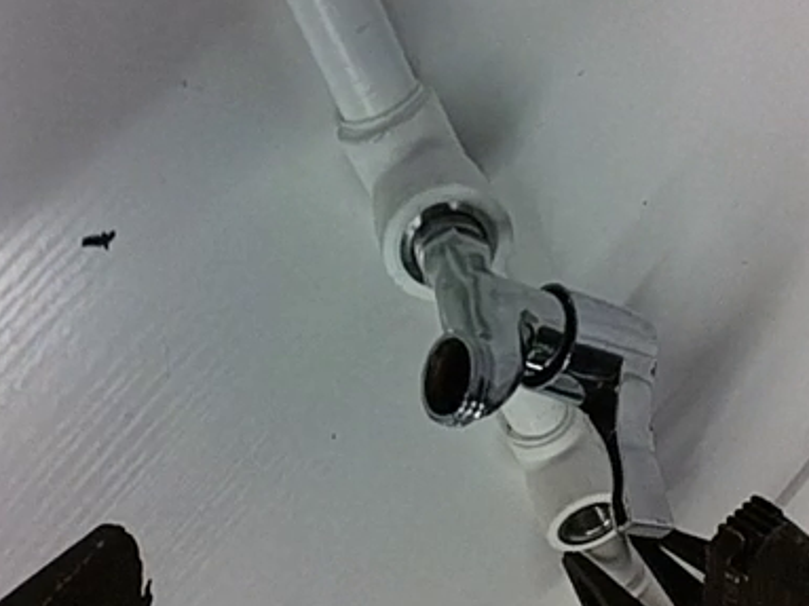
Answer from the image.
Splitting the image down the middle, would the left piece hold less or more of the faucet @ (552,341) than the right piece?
less
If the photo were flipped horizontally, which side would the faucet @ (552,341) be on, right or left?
left
